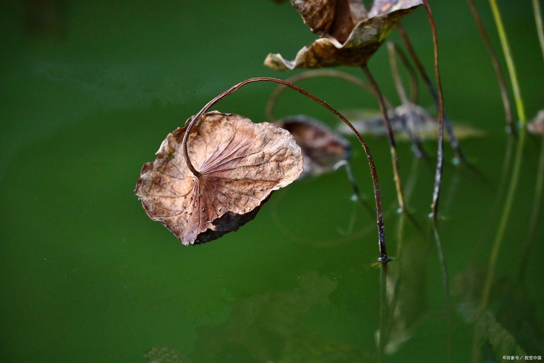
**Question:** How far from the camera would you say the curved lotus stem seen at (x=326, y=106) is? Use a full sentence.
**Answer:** The range from the camera to the curved lotus stem seen at (x=326, y=106) is 0.923 metres.

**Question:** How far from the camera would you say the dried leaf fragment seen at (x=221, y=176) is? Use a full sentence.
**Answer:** The range from the camera to the dried leaf fragment seen at (x=221, y=176) is 0.926 metres.

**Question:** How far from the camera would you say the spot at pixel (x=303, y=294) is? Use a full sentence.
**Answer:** The range from the camera to the spot at pixel (x=303, y=294) is 0.996 metres.

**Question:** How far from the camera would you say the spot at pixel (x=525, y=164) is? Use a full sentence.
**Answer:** The range from the camera to the spot at pixel (x=525, y=164) is 1.299 metres.

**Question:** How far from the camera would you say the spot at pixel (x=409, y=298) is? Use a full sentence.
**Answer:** The range from the camera to the spot at pixel (x=409, y=298) is 0.968 metres.

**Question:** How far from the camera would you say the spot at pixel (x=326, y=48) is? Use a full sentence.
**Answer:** The range from the camera to the spot at pixel (x=326, y=48) is 0.975 metres.

